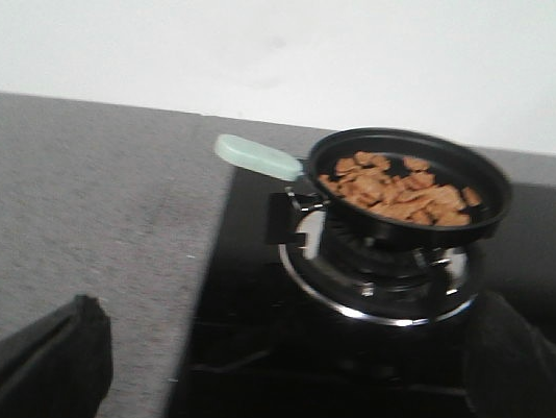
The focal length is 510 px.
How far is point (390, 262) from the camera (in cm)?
39.6
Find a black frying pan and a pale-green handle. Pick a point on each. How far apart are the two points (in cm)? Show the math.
Black frying pan: at (412, 188), depth ≈ 42.1 cm
Pale-green handle: at (258, 156), depth ≈ 34.8 cm
Gap across the image ≈ 12.2 cm
Depth gap = 42.1 − 34.8 = 7.3 cm
Straight-line distance = √(gap across the image² + depth gap²) = √(12.2² + 7.3²) = 14.2 cm
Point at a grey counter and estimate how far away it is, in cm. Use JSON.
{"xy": [75, 240], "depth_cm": 43.2}
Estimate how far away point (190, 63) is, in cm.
63.3
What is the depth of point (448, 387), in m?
0.349
